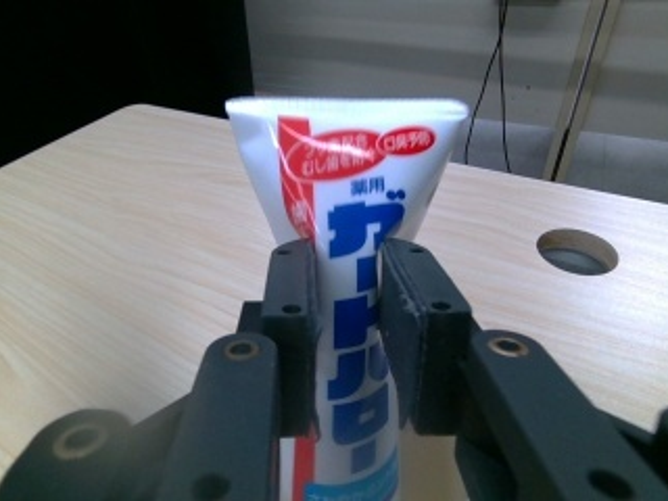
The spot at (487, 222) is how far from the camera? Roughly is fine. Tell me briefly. It's roughly 35 centimetres from the lens.
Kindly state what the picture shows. The picture shows a black gripper grasping a white tube with Japanese lettering in front of a light wooden table.
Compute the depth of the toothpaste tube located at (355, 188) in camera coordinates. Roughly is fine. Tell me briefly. Somewhere near 10 centimetres.
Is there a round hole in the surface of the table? Yes, there is a round hole in the tabletop.
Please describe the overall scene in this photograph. A black robotic gripper is holding a white tube with red and blue markings and Japanese text upright between its jaws. Behind it is a light wood-grain table with a round hole in its surface. In the background there are a pale wall, dangling dark cables and a black area at the upper left.
